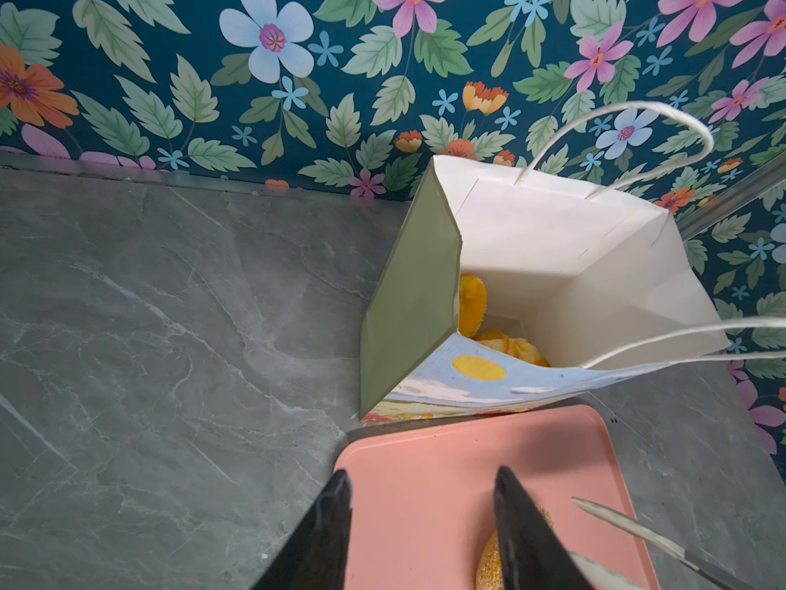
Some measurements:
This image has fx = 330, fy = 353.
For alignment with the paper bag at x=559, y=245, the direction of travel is right.
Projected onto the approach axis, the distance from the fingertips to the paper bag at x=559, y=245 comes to nine inches.
